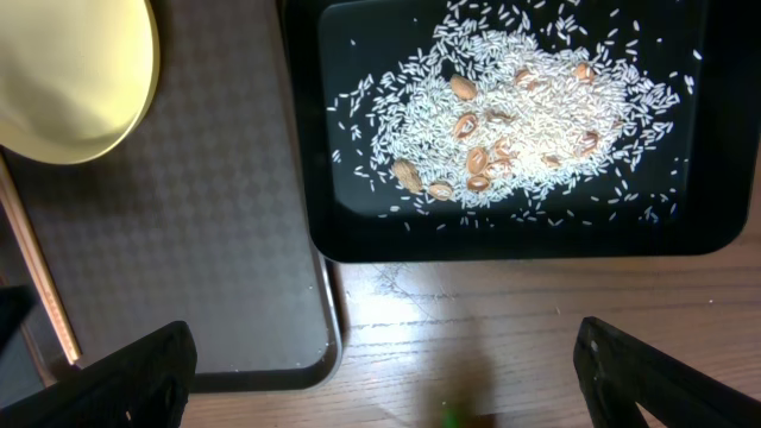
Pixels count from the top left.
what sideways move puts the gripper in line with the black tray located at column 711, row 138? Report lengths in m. That's 0.215 m to the right.
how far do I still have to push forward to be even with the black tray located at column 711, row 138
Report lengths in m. Around 0.175 m forward.
